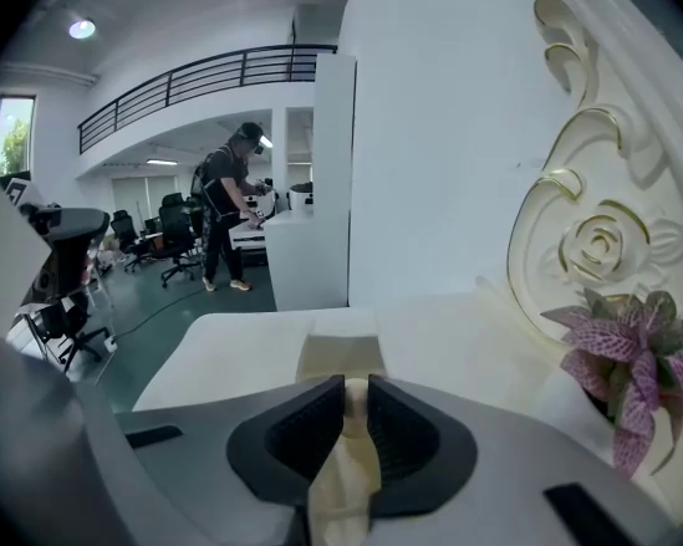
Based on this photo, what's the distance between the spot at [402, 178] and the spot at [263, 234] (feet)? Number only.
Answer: 3.9
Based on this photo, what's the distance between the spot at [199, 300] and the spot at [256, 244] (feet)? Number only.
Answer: 3.9
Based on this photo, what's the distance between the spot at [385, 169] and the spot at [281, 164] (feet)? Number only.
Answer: 9.9
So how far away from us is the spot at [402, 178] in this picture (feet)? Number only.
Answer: 1.5
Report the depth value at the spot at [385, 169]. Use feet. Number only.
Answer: 1.9
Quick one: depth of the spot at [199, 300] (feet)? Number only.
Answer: 6.1
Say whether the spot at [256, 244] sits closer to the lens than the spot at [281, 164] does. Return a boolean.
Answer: True
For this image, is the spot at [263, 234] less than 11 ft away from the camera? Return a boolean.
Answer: True
